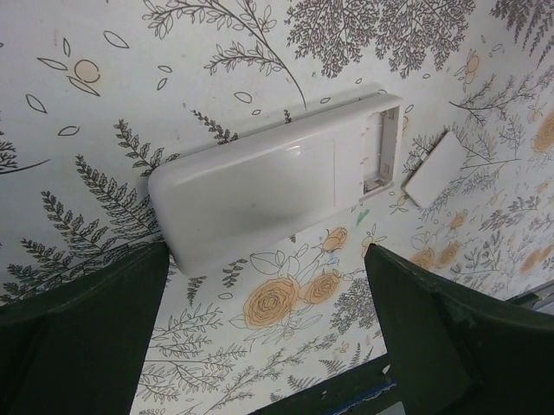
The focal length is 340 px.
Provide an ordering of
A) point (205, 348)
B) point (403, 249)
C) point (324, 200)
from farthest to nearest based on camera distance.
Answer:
1. point (403, 249)
2. point (205, 348)
3. point (324, 200)

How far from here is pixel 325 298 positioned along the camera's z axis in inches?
9.56

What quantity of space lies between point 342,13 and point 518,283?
1.552 ft

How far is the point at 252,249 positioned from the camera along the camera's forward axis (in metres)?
0.158

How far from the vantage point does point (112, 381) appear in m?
0.099

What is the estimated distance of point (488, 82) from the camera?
8.71 inches

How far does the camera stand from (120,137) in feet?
0.415

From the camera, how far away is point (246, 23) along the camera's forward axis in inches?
5.11

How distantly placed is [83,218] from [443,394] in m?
0.134

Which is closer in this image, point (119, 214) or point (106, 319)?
point (106, 319)

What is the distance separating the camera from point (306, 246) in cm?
20.7

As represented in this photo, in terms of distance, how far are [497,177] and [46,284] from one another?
1.077 feet

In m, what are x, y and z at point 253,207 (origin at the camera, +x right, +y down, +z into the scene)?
(-0.007, -0.002, 0.147)

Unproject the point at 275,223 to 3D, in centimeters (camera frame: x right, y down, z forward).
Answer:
(0.3, 0.6, 15.8)

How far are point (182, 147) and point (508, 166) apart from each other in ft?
0.932

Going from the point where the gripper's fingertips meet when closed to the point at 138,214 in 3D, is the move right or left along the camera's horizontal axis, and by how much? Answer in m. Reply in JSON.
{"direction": "left", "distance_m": 0.055}

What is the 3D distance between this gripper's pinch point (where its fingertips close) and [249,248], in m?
0.011

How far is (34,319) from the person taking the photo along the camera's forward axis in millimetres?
67

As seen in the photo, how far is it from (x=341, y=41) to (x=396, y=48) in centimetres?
3.6

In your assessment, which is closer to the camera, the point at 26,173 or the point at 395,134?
the point at 26,173

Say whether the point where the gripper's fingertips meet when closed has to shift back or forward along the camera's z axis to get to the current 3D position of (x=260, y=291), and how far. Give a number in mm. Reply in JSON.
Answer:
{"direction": "forward", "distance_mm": 56}

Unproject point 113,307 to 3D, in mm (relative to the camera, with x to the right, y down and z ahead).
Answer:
(-46, 28, 99)

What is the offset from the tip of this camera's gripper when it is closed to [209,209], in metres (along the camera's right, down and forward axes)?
(-0.023, -0.018, -0.012)

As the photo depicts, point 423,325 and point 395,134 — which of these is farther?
point 395,134

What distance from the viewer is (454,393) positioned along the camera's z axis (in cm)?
7.8

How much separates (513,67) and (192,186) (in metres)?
0.235

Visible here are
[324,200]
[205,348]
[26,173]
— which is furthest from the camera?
[205,348]
